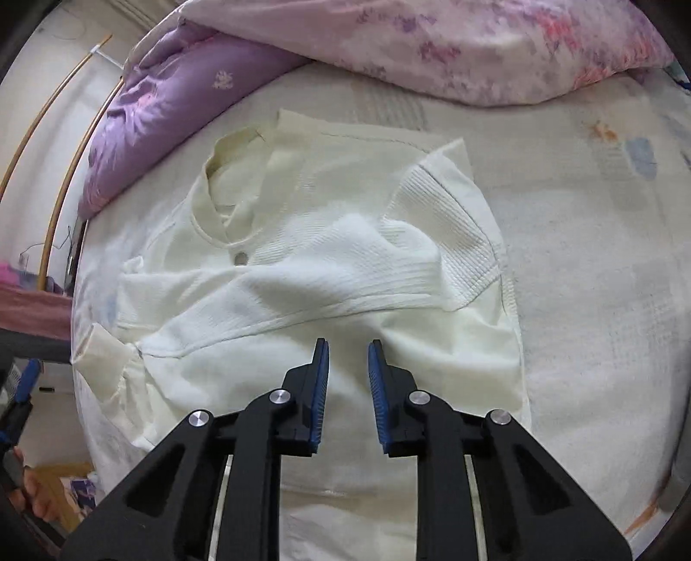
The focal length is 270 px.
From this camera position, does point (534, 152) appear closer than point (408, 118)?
Yes

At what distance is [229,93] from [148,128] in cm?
23.0

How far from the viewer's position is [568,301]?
157 millimetres

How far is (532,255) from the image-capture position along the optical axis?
0.17 m

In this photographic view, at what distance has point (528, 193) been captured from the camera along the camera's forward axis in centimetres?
18.2

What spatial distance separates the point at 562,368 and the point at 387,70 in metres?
0.34

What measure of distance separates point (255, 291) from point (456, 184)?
0.18 meters

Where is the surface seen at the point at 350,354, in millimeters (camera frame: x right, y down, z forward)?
(4, 46, 162)

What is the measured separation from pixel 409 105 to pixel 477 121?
7.7 centimetres

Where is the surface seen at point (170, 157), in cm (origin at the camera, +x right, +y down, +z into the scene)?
(-33.0, -23.6, 38.7)

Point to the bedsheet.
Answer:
(605,259)

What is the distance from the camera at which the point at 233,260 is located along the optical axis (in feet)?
0.92

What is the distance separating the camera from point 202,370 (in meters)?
0.18

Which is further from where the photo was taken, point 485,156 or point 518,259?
point 485,156

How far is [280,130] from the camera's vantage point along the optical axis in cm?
29.8

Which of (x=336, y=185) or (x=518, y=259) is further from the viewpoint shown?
(x=336, y=185)

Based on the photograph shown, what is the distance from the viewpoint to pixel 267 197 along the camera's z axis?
0.28 metres

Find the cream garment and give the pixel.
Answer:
(328, 259)

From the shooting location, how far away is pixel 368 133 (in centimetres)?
25.5
